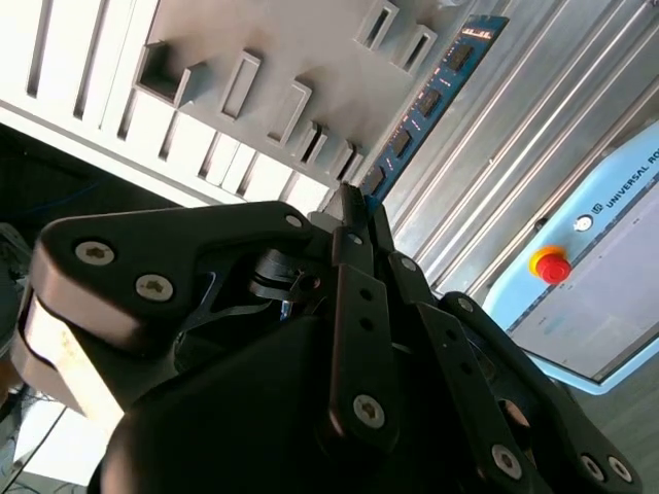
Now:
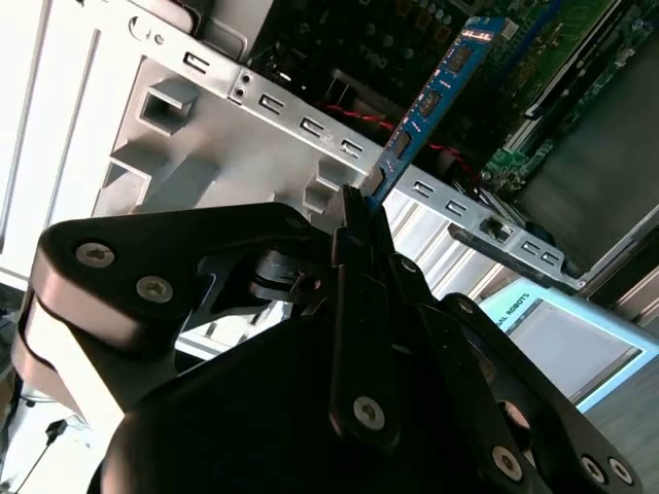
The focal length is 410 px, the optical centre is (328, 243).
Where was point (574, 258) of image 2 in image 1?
out of view
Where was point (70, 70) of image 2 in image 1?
out of view
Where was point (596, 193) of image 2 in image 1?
out of view
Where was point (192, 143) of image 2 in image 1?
out of view
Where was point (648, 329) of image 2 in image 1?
out of view
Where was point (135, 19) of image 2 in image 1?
out of view
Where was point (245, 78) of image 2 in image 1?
out of view
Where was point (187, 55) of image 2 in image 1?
out of view
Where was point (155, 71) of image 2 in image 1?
out of view
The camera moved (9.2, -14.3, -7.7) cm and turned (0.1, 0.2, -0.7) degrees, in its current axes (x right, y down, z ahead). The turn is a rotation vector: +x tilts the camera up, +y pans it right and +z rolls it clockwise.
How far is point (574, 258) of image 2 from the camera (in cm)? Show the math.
Same point in image 1: out of view, so can't triangulate
Estimated depth ≈ 29.4 cm
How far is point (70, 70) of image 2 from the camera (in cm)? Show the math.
Same point in image 1: out of view, so can't triangulate
Estimated depth ≈ 33.9 cm
